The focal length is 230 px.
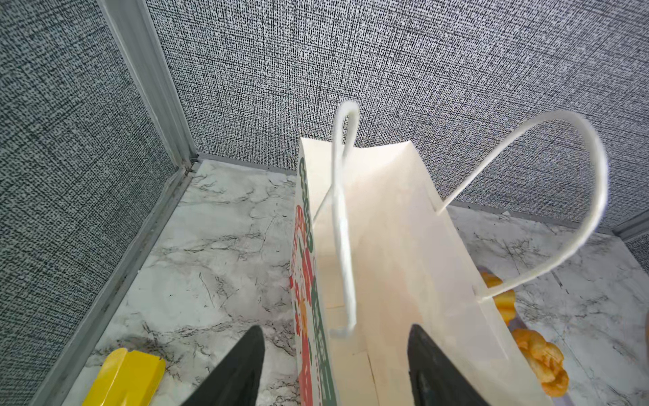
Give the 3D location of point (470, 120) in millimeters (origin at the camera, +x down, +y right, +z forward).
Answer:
(-166, 274, 457)

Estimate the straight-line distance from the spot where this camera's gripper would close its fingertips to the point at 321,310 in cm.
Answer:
3.2

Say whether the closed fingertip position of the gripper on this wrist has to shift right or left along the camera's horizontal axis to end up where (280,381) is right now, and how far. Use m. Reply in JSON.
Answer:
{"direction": "left", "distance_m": 0.074}

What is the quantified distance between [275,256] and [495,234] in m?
0.511

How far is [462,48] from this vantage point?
0.365 meters

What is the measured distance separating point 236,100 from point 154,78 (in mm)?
133

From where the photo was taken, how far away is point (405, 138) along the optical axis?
49.6 centimetres

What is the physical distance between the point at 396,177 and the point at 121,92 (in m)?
0.450

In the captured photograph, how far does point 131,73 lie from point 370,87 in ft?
1.328

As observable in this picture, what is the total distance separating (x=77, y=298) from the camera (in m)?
0.337

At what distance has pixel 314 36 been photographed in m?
0.361

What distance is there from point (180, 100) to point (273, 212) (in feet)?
0.917

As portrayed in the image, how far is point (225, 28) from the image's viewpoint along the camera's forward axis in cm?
35.8

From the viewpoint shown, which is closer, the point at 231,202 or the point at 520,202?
the point at 231,202

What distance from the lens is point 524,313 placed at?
0.440 metres

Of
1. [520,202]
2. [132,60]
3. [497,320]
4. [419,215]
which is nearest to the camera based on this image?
[497,320]

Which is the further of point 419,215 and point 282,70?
point 282,70

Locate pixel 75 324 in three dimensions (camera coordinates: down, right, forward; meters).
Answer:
(0.162, -0.388, 0.339)

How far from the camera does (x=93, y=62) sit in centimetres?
31.3

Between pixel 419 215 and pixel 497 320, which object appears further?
pixel 419 215

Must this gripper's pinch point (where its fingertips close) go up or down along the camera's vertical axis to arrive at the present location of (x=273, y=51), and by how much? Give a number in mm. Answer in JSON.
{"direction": "up", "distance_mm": 298}

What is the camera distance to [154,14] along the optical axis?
347 mm

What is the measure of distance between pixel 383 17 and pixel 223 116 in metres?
0.345

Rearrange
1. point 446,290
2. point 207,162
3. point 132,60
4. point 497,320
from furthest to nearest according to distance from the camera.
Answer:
point 207,162 → point 132,60 → point 446,290 → point 497,320

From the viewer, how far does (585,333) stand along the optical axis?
0.441 meters

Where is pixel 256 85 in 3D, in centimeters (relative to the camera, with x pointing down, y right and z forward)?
(-21.6, -14.7, 42.4)

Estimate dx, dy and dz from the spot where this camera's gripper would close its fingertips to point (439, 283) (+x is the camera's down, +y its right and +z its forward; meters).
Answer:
(0.004, 0.083, 0.082)
